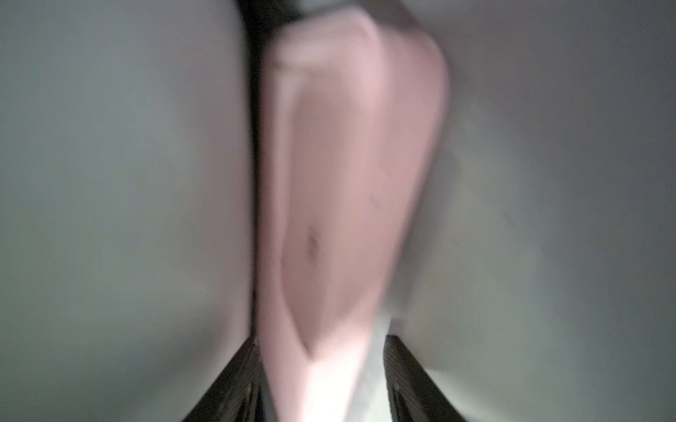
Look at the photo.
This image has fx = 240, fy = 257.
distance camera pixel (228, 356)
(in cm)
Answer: Its depth is about 14.8 cm.
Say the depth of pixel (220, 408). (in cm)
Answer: Around 6.3 cm.
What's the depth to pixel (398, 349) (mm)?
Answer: It's about 85 mm away.
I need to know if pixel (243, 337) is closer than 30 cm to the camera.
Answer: yes
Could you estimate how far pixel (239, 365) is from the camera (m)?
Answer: That's 0.078 m.
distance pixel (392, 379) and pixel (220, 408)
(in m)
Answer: Best guess: 0.058 m.
